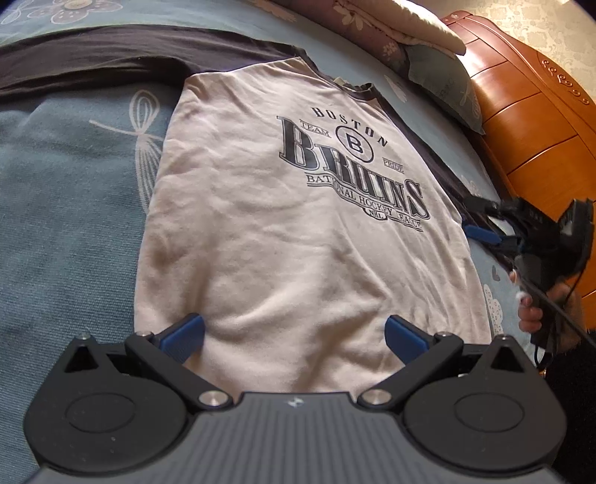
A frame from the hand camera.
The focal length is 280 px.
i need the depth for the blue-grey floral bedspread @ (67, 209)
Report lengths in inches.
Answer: Approximately 5.0 inches.
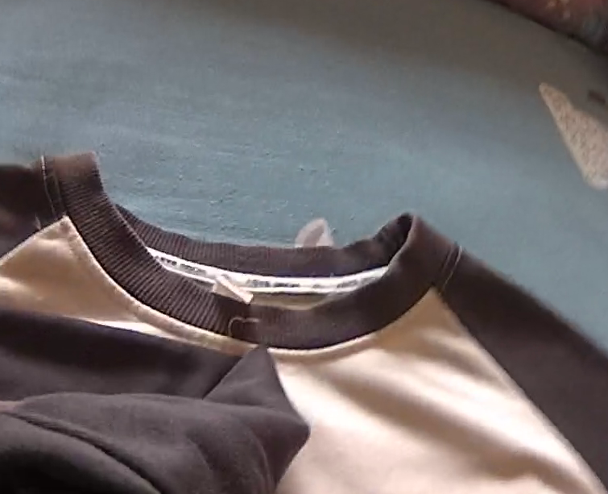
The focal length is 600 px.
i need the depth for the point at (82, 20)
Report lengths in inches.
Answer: Approximately 14.2 inches.
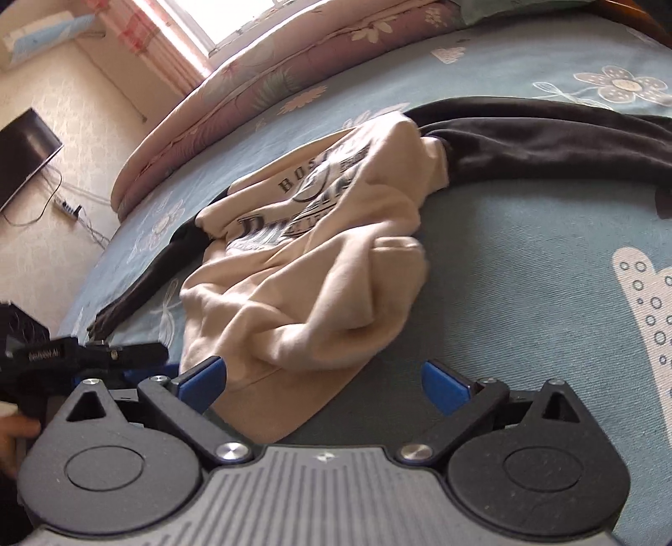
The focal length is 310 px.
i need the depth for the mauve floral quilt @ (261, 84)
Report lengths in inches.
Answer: Approximately 31.8 inches.
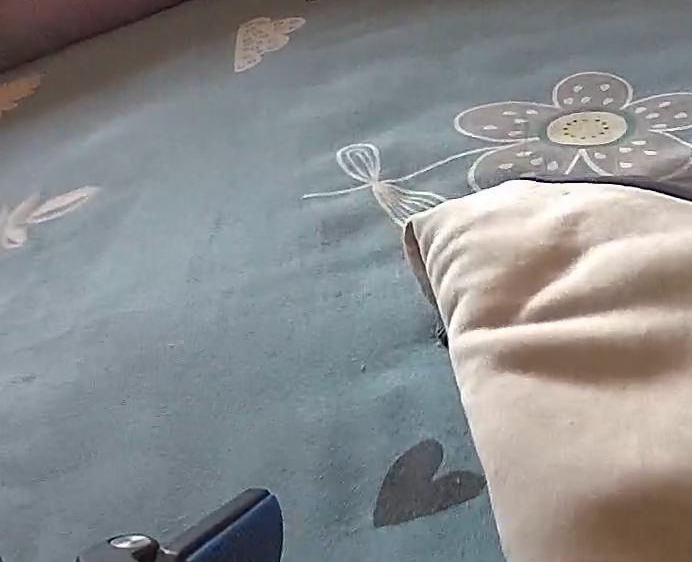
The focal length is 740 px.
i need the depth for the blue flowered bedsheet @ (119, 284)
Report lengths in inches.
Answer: Approximately 17.2 inches.
